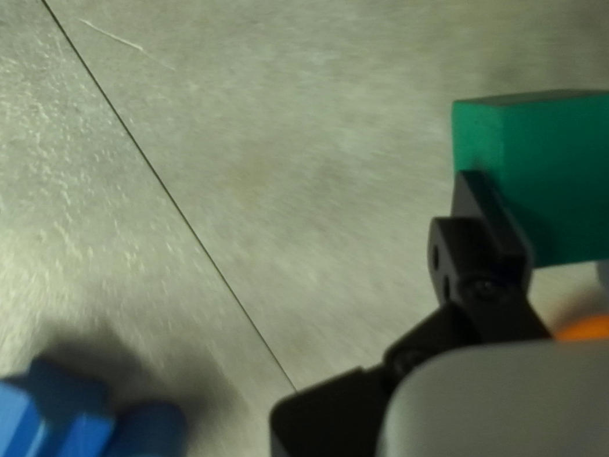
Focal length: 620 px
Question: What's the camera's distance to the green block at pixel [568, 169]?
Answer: approximately 14.0 centimeters

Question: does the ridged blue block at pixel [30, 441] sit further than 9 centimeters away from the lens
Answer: yes

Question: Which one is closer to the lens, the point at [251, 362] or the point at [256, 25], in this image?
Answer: the point at [256, 25]

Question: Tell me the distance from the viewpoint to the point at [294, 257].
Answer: approximately 23.6 centimeters

